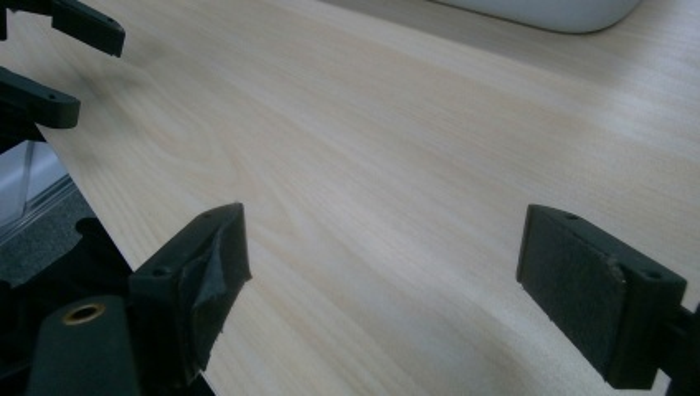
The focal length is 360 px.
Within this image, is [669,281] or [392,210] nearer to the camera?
[669,281]

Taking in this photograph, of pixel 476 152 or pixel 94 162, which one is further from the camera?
pixel 94 162

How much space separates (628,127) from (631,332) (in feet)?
0.44

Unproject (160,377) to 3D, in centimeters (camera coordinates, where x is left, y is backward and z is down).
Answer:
(3.5, -6.6, 3.3)

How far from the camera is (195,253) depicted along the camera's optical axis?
71mm

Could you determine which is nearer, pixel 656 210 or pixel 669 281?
pixel 669 281

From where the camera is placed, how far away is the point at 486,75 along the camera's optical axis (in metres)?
0.20

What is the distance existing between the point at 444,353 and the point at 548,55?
0.554ft

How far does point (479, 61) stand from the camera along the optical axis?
20.4 cm

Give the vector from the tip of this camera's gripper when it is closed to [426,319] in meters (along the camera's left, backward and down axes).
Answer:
(-0.020, -0.020, 0.038)

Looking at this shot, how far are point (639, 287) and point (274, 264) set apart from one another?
0.13m

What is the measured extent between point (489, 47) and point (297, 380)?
201 millimetres

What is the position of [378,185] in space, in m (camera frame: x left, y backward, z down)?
(-0.014, -0.170, -0.006)

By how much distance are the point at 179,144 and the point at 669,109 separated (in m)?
0.26

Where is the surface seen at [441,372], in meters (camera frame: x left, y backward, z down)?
(-0.031, -0.122, 0.059)

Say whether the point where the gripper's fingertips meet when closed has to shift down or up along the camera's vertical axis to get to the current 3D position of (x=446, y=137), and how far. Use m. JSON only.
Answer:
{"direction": "up", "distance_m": 0.036}

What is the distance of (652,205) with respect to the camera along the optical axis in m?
0.14

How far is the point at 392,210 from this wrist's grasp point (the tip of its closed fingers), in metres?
0.05

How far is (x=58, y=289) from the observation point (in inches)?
10.60

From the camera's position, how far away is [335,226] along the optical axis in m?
0.16

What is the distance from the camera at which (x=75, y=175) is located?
22.3 centimetres

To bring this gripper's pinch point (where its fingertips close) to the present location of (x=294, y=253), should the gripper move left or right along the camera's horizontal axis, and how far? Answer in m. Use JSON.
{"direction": "left", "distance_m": 0.033}

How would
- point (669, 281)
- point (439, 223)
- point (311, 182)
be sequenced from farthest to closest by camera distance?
1. point (311, 182)
2. point (439, 223)
3. point (669, 281)

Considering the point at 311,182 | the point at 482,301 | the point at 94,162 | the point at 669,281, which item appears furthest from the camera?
the point at 94,162

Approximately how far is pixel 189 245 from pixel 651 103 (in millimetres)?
203

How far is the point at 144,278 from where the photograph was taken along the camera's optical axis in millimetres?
62

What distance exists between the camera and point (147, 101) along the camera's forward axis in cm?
25.3
